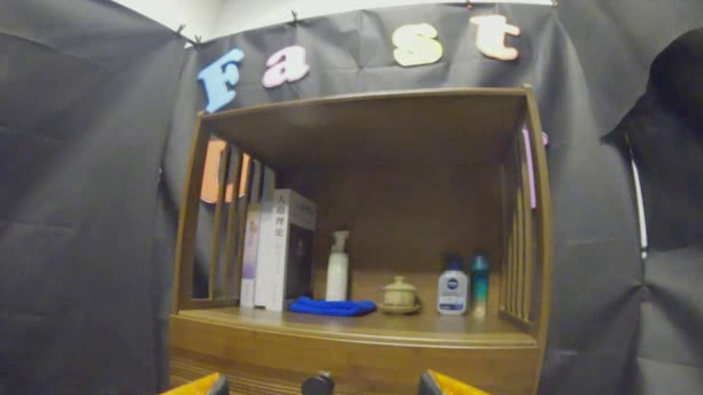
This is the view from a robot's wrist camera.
### How much distance separates the camera from the spot at pixel x=453, y=149?
approximately 729 mm

### How far back from the spot at pixel x=470, y=365 is the spot at pixel x=250, y=107 along the optical axis?
approximately 219 mm

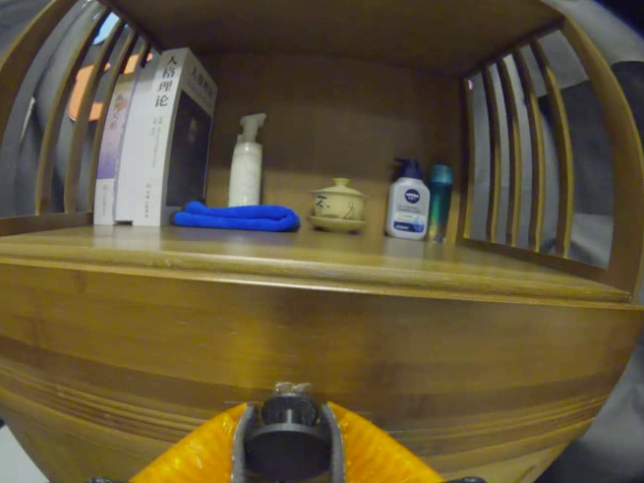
### How much distance separates the camera from the spot at pixel x=333, y=331?
approximately 133 mm

### How far back from the spot at pixel x=356, y=456 is the spot at pixel x=121, y=133 along the optical axis?
approximately 219 mm

